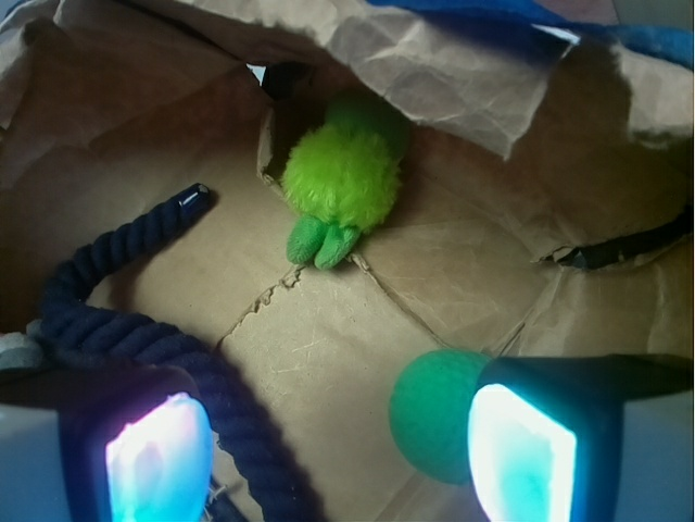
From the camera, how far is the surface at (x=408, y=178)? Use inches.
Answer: About 6 inches
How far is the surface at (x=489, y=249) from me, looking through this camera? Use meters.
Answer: About 0.14 meters
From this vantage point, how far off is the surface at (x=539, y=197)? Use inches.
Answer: About 5 inches
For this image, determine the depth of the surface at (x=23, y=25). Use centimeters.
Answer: About 10 centimeters
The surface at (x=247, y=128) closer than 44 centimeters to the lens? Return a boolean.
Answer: True
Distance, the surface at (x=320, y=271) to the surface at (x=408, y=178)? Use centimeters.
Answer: About 6 centimeters
